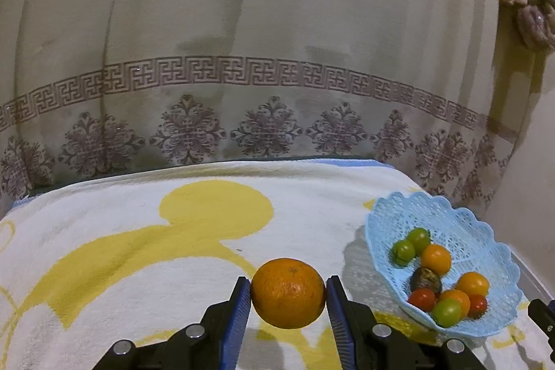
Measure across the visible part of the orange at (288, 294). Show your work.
Physical span: about 3.6 cm
Endpoints: (288, 258), (288, 329)
Apparent span = 329 - 258 = 71 px
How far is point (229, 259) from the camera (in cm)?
25.6
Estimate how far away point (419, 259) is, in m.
0.285
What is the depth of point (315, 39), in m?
0.364
